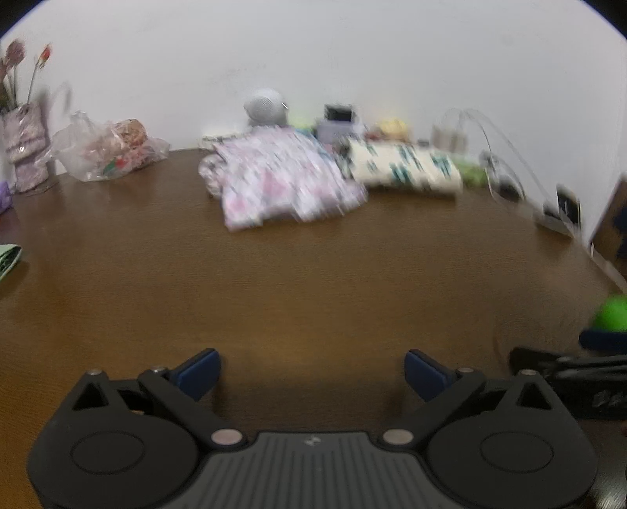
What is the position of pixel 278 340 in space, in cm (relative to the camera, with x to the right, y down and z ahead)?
(-2.3, 3.6, 17.7)

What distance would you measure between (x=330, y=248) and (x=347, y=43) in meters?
0.530

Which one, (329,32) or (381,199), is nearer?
(381,199)

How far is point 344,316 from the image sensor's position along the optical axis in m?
0.196

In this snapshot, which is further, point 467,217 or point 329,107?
point 329,107

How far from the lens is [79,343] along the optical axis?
154 millimetres

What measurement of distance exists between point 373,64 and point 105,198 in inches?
23.31

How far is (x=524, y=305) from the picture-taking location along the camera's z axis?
214 mm

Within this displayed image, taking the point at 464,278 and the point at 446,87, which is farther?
the point at 446,87

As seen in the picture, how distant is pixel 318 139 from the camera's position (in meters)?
0.549

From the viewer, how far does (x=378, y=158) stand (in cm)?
37.3

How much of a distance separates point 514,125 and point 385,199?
59.9cm

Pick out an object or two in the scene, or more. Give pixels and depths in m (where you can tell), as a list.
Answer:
- plastic bag (106, 150): 0.406 m
- flower vase (23, 156)
- brown wooden table (313, 282): 0.223 m
- crumpled pink floral dress (282, 176): 0.305 m

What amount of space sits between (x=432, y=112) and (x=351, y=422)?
69.9 cm

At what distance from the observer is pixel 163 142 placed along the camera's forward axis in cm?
50.2

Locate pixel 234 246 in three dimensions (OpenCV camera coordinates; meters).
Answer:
(-0.073, -0.032, 0.257)

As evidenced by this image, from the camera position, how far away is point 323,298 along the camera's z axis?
210 mm

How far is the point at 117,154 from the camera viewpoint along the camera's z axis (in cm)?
41.7
